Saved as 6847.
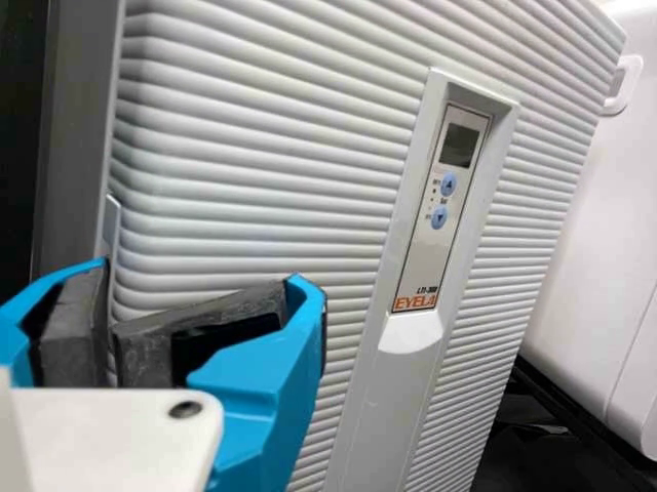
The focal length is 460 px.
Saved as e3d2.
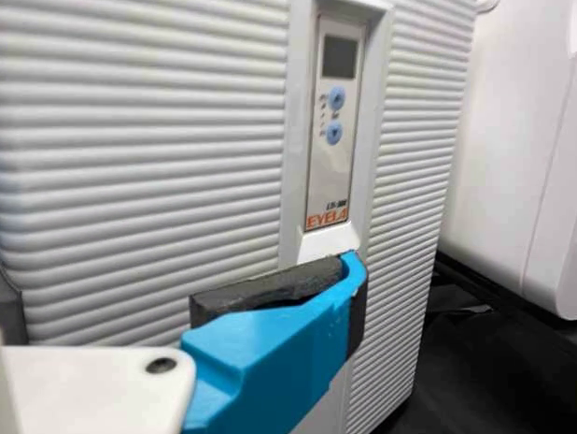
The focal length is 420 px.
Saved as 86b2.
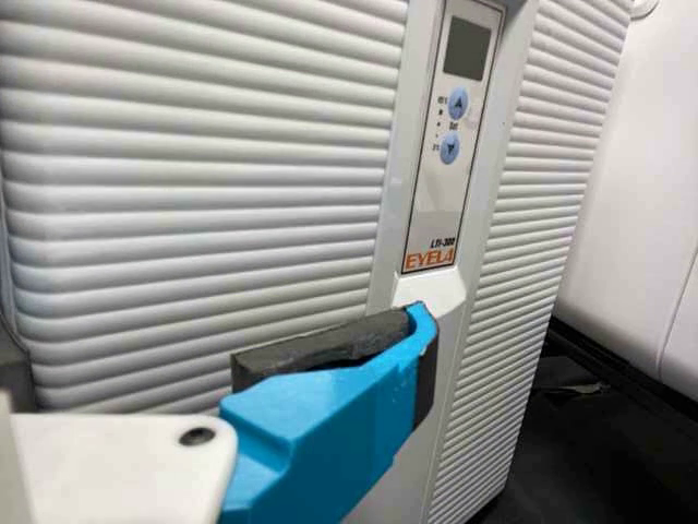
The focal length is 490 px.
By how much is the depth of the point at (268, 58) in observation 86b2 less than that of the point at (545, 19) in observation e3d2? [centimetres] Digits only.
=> 15.6
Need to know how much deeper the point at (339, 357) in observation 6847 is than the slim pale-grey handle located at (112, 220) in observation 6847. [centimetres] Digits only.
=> 6.6
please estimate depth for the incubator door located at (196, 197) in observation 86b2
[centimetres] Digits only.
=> 14.8
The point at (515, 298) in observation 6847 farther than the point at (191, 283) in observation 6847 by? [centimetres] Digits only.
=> 15.3
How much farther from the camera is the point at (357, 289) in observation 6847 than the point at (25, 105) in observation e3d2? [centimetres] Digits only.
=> 9.3
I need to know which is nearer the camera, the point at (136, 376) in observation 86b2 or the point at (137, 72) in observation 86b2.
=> point at (137, 72) in observation 86b2
